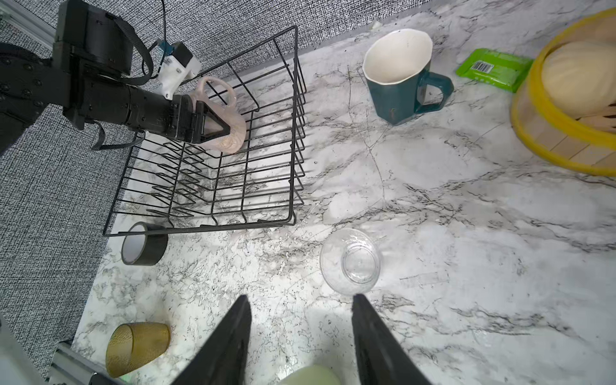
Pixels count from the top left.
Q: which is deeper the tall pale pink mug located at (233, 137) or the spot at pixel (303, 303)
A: tall pale pink mug located at (233, 137)
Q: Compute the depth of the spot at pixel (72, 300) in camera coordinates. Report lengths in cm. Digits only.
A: 62.5
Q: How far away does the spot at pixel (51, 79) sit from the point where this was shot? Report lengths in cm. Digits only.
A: 22.7
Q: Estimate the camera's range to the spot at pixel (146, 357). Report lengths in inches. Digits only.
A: 15.3
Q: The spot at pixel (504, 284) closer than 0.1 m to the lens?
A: no
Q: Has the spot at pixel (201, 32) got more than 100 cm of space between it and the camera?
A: no
